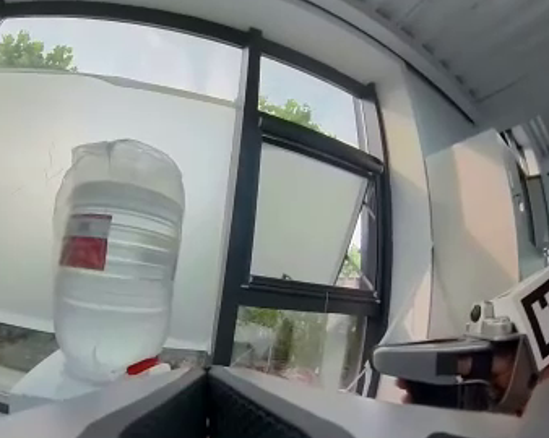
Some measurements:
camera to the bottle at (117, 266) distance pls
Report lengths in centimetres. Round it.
35 centimetres
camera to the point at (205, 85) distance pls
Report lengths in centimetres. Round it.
120 centimetres
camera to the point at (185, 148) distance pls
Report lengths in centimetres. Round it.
107 centimetres
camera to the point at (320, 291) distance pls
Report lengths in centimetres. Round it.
116 centimetres
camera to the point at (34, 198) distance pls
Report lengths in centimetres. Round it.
71 centimetres
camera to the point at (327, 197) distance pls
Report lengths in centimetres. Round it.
144 centimetres
